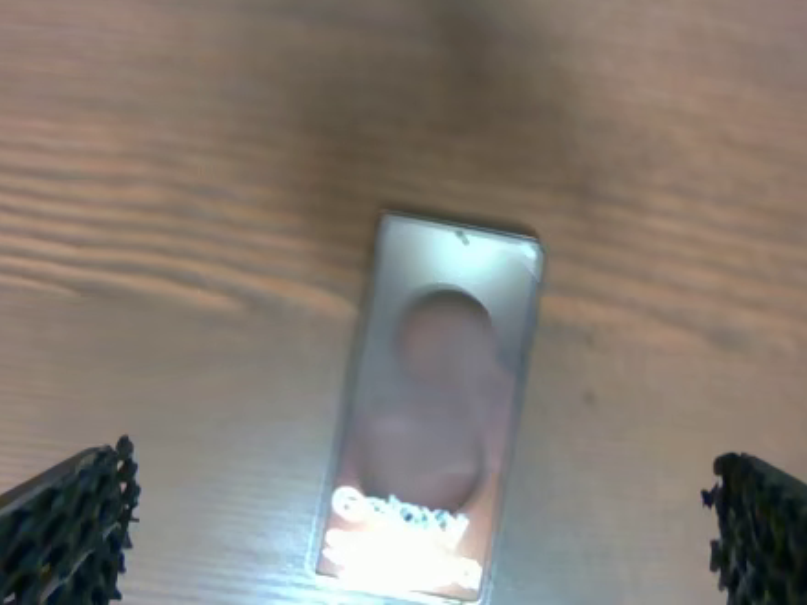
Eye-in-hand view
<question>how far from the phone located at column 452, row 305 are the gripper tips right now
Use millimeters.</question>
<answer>177 mm</answer>
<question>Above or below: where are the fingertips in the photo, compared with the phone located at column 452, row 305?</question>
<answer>below</answer>
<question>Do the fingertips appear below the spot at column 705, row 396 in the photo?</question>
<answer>yes</answer>
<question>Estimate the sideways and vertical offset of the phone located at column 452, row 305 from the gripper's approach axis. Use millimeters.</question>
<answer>right 7 mm, then down 59 mm</answer>
